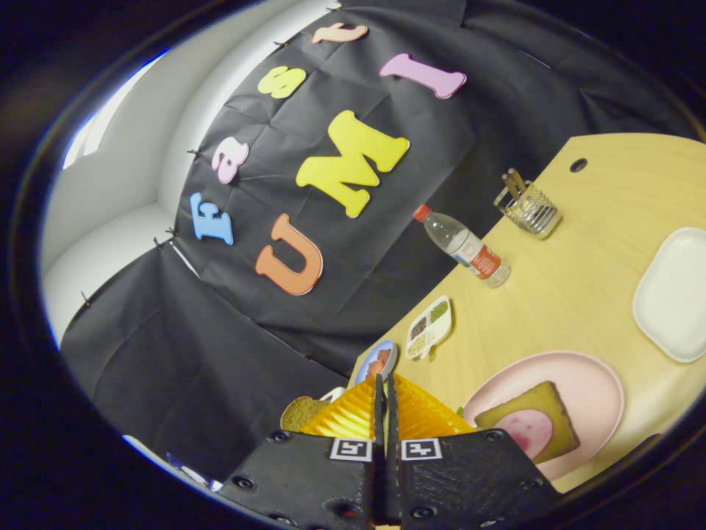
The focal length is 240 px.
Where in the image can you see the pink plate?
(594, 383)

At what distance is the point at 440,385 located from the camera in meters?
0.356

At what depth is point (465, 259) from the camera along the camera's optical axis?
396 mm

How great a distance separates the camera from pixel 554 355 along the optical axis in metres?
0.167

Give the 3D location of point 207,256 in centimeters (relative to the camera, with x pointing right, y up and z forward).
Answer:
(-76.9, 5.2, 105.8)

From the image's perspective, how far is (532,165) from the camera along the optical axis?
56.3 centimetres

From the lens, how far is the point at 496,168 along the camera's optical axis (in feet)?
2.017

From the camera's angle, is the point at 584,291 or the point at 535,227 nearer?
the point at 584,291

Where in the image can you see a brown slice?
(300, 412)

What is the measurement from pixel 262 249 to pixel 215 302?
1.337 ft

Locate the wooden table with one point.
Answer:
(601, 191)

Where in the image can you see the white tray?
[686,293]

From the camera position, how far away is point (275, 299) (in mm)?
1001

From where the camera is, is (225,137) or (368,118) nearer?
(368,118)

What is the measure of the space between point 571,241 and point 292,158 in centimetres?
91.6

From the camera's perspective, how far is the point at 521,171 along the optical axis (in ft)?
1.926

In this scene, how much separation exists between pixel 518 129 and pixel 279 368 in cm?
142.4

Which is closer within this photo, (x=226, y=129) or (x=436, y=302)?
(x=436, y=302)

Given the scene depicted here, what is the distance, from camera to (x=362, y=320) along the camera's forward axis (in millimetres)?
934

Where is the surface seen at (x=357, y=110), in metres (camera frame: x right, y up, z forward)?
(-0.015, 0.631, 0.675)

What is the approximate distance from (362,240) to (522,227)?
549 mm
